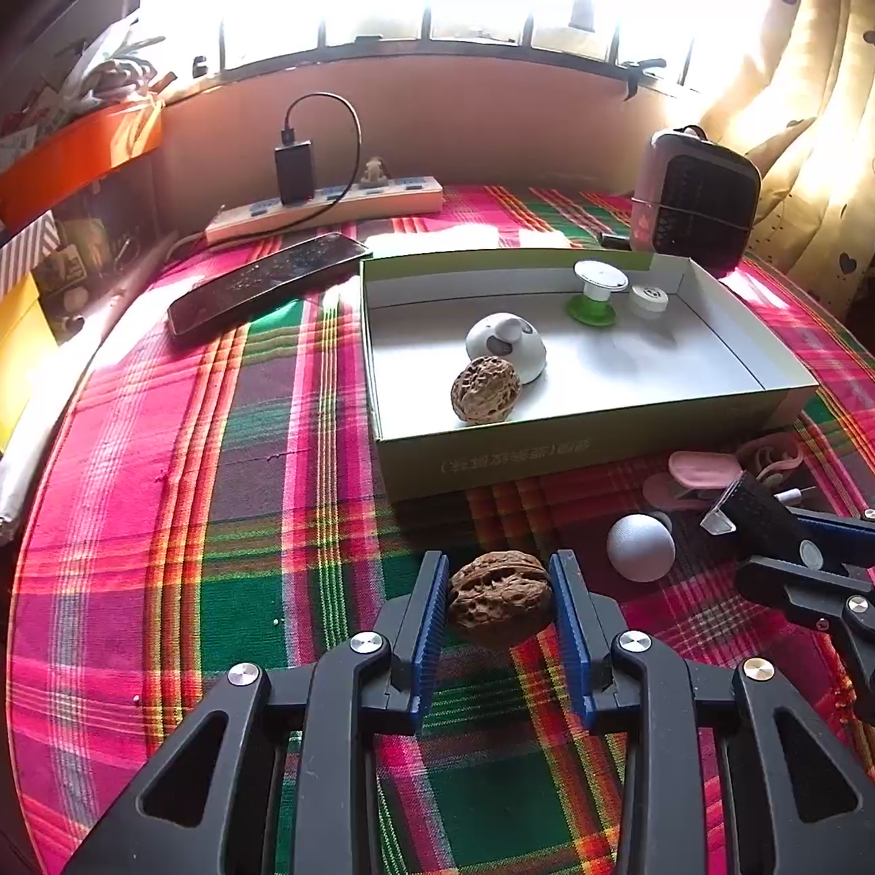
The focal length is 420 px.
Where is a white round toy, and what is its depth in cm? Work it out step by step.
Location: (503, 335)
Edge pixels: (472, 327), (545, 361)
Size in the image = √((545 - 472)² + (361 - 327)²) = 81 px
Actual size ≈ 4.0 cm
Distance = focal length × actual size / size in the image = 420 × 4.0 / 81 = 20.7 cm
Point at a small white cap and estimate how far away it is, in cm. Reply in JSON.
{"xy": [600, 278], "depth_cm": 22.6}
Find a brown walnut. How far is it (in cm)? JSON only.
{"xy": [499, 596], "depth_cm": 10.1}
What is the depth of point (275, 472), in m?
0.160
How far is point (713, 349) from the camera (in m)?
0.249
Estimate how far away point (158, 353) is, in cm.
20.4
